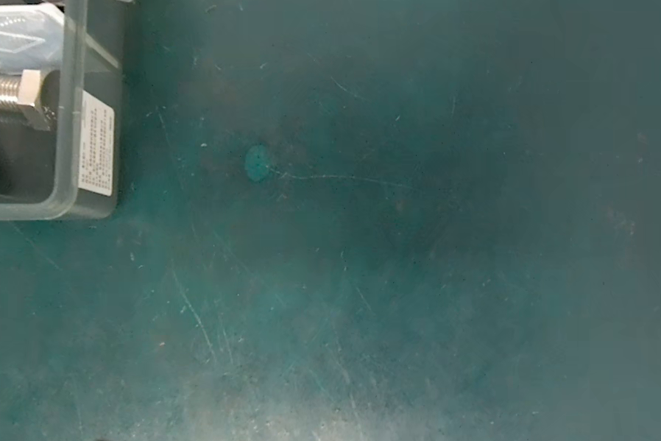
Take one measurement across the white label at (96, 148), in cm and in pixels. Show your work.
True size ≈ 3.5 cm
Edges: (95, 192), (98, 99)
Apparent size = √((98 - 95)² + (192 - 99)²) = 93 px
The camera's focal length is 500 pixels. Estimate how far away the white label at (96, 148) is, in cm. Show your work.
Distance = focal length · true size / apparent size = 500 · 3.5 / 93 = 18.8 cm
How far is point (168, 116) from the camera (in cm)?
22.9
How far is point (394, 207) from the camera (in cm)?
22.2
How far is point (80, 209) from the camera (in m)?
0.19
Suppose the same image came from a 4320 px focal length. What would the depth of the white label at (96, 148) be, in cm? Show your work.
Distance = focal length · true size / apparent size = 4320 · 3.5 / 93 = 162.6 cm
